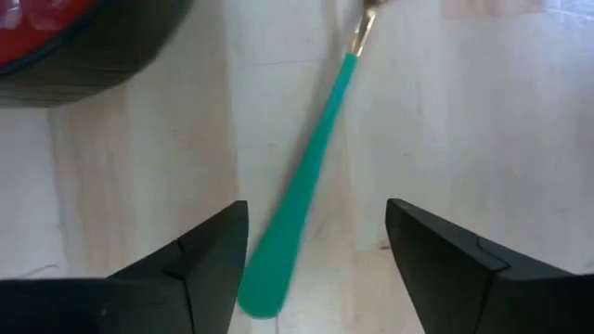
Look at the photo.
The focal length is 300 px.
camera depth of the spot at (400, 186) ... 12 cm
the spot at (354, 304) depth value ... 12 cm
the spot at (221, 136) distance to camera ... 12 cm
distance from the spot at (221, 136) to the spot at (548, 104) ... 13 cm
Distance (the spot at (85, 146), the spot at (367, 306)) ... 13 cm
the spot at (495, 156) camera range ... 12 cm
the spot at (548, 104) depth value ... 12 cm
